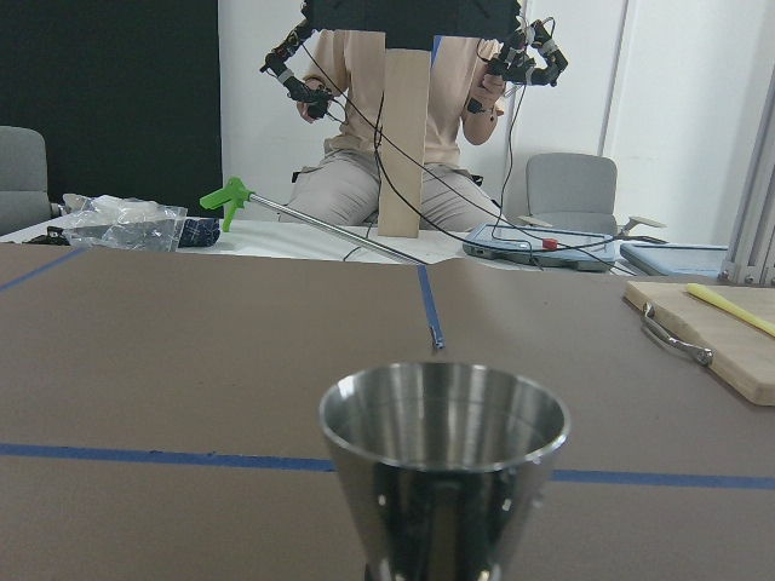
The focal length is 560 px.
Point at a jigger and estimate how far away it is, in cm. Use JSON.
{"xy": [453, 487], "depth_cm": 15.9}
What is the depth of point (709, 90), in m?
2.480
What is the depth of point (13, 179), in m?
2.104
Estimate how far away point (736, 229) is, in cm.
65.3
